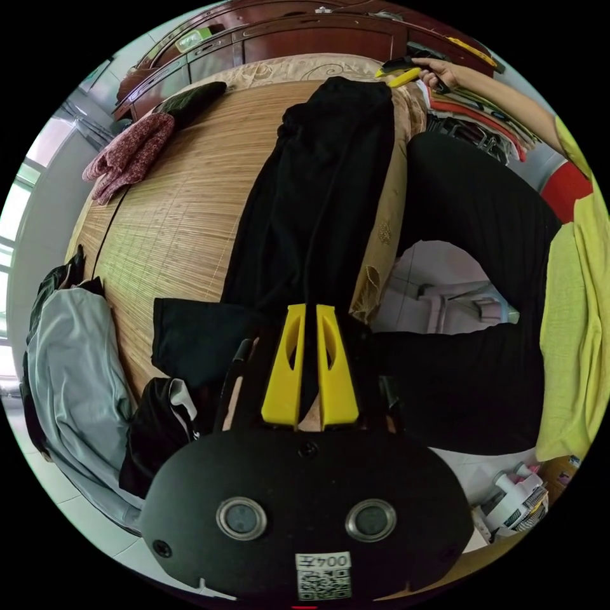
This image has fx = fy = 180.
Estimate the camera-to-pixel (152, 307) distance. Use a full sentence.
Pixel (152, 307) lies at roughly 10.9 inches from the camera.
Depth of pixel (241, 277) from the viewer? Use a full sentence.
The camera is separated from pixel (241, 277) by 9.5 inches.
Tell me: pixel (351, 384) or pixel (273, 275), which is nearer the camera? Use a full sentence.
Between pixel (351, 384) and pixel (273, 275), the one closer to the camera is pixel (351, 384).
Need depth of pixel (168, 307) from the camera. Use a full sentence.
Pixel (168, 307) appears at a camera distance of 10.2 inches.
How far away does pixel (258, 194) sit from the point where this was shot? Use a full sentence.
Relative to the camera, pixel (258, 194) sits at a depth of 9.8 inches.
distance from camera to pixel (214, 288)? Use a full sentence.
From the viewpoint of this photo, pixel (214, 288) is 10.0 inches away.
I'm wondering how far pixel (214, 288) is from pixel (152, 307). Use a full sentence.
Taking depth into account, pixel (152, 307) and pixel (214, 288) are 6.5 inches apart.
